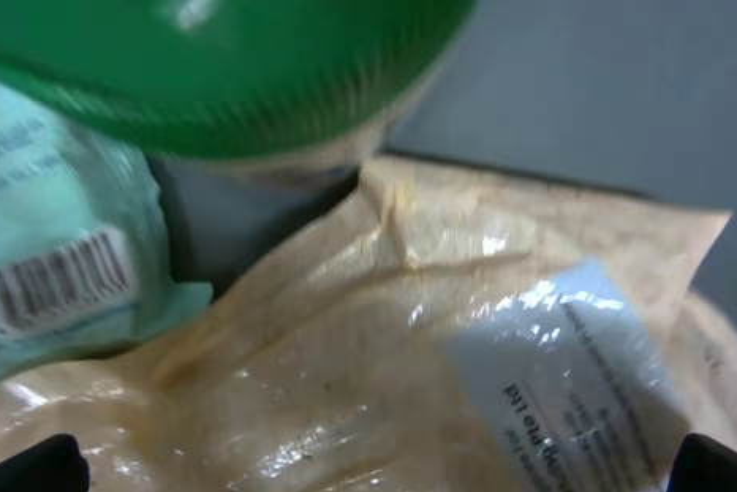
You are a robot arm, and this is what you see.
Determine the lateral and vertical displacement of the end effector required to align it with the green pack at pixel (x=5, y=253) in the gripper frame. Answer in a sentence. It's 6.8 centimeters left and 3.3 centimeters up in the gripper's frame.
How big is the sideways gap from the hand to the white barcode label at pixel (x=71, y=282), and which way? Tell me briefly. Roughly 5.5 centimeters left.
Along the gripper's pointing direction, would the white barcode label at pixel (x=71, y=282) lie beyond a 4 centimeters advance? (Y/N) N
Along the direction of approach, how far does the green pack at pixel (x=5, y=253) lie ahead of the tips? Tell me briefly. 2.4 centimeters ahead.
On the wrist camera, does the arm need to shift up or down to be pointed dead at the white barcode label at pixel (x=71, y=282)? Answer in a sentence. The gripper should go up.
